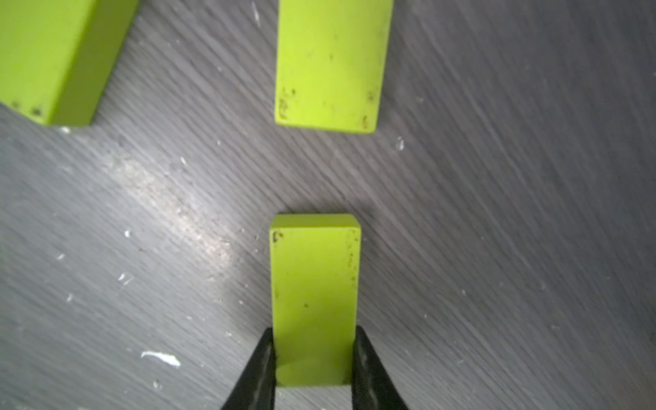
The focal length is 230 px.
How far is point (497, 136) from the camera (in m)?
0.08
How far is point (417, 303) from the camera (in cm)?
9.9
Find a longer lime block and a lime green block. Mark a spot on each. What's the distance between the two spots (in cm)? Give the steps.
Longer lime block: at (60, 37), depth ≈ 5.6 cm
Lime green block: at (315, 242), depth ≈ 7.1 cm
Offset across the image ≈ 7.9 cm
Depth offset = 7.1 - 5.6 = 1.5 cm
Distance = √(offset across the image² + depth offset²) = √(7.9² + 1.5²) = 8.0 cm
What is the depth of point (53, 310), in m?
0.09
